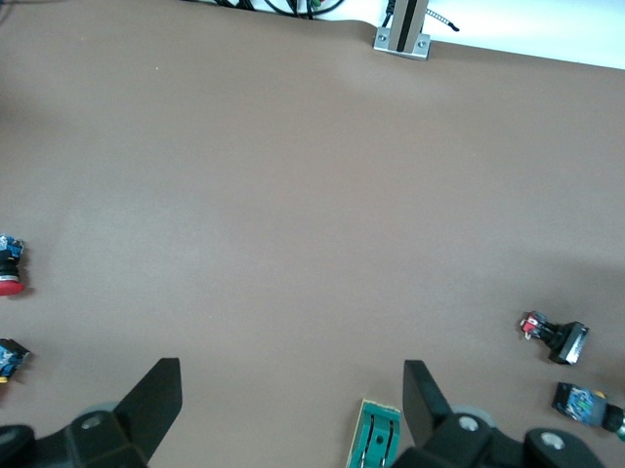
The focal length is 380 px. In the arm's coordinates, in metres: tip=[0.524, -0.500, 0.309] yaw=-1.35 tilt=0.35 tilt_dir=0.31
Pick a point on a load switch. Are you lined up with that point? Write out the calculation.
Load switch: pixel (378, 440)
Spot straight below the gripper: (317, 353)
Offset right in the picture ≈ 0.066 m
Offset up in the picture ≈ -0.091 m
Picture right, in the arm's axes = (cos(yaw), sin(yaw)) = (cos(-1.35), sin(-1.35)) = (0.219, -0.976)
Picture up, in the arm's axes = (-sin(yaw), cos(yaw)) = (0.976, 0.219)
Move = offset right * picture right + offset up * picture up = 0.066 * (0.219, -0.976) + (-0.091) * (0.976, 0.219) = (-0.074, -0.084) m
New position = tip + move = (0.524, -0.500) + (-0.074, -0.084) = (0.450, -0.584) m
Length of the move = sqrt((-0.074)^2 + (-0.084)^2) = 0.112 m
Lined up (within 0.02 m)? 0.112 >= 0.02, so no
